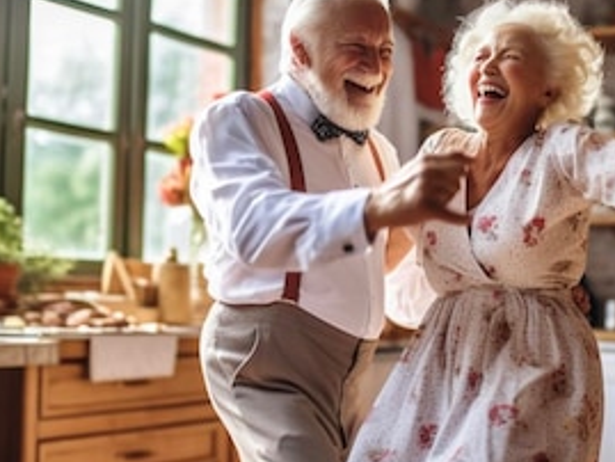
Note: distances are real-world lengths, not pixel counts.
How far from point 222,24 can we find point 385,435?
357cm

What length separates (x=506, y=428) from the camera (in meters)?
1.63

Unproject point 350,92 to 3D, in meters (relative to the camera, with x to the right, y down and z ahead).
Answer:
(0.08, -0.24, 2.06)

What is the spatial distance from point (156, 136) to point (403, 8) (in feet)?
4.67

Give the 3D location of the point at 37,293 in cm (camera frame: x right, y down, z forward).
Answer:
(-89, 21, 400)

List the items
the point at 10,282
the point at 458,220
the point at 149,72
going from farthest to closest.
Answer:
the point at 149,72 > the point at 10,282 > the point at 458,220

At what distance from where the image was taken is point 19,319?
3749 millimetres

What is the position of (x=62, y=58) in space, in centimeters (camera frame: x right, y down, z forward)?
(-88, -62, 438)

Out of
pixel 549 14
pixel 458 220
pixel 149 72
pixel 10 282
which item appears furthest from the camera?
pixel 149 72

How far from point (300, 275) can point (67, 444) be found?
67.5 inches

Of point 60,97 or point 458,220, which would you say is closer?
point 458,220

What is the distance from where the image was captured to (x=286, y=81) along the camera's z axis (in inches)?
83.5

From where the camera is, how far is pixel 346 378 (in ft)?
6.83

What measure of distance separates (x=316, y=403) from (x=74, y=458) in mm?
1682

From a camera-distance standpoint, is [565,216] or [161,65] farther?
[161,65]

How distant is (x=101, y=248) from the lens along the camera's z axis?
450 centimetres

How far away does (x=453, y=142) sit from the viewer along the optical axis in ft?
6.57

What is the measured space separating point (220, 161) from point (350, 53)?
0.33m

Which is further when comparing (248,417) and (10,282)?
(10,282)

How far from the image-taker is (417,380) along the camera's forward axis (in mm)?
1764

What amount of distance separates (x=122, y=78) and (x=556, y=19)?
289cm

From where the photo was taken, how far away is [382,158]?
2.26 m

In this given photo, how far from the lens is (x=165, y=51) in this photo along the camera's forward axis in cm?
479
